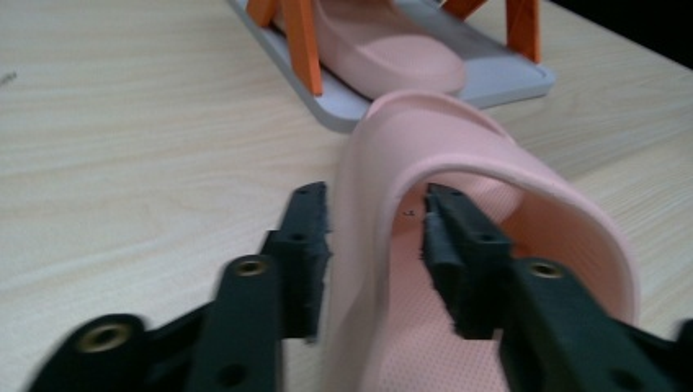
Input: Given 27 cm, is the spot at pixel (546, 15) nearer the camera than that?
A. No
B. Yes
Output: A.
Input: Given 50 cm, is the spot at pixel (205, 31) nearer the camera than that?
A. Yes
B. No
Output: A.
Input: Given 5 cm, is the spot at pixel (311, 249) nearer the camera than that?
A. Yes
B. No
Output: B.
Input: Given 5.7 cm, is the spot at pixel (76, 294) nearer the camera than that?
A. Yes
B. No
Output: B.
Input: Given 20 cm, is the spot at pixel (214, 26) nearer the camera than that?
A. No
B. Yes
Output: A.
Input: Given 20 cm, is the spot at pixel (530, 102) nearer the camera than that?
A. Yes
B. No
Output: B.
